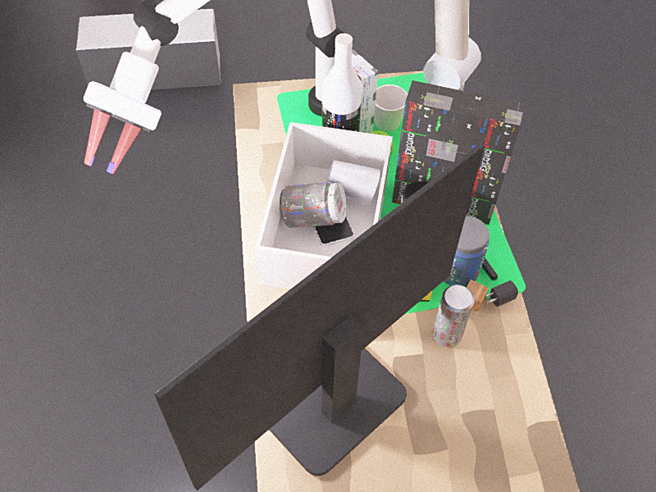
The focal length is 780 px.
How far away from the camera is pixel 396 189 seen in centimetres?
151.5

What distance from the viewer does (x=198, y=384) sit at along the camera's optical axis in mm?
885

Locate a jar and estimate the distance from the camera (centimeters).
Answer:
(312, 204), 143.3 centimeters

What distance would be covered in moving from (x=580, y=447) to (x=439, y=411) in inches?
40.20

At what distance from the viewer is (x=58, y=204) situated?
2.592 m

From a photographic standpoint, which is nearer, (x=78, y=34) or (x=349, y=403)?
(x=349, y=403)

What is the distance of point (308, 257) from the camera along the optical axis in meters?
1.335

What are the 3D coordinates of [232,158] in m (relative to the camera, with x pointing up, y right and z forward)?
(0.305, -0.334, 2.714)

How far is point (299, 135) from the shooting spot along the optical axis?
1.526 m

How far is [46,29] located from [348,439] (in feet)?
8.019

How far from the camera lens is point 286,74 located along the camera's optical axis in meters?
2.952

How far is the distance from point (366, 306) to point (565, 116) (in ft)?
6.537

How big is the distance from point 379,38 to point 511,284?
1.893m

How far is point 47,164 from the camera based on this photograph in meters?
2.688

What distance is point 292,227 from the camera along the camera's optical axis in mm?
1484

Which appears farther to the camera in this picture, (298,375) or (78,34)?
(78,34)

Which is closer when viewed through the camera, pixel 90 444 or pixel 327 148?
pixel 327 148

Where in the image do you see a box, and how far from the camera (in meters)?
(452, 134), 1.351 meters

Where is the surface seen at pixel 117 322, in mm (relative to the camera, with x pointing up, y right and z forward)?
(-232, -636, 2345)
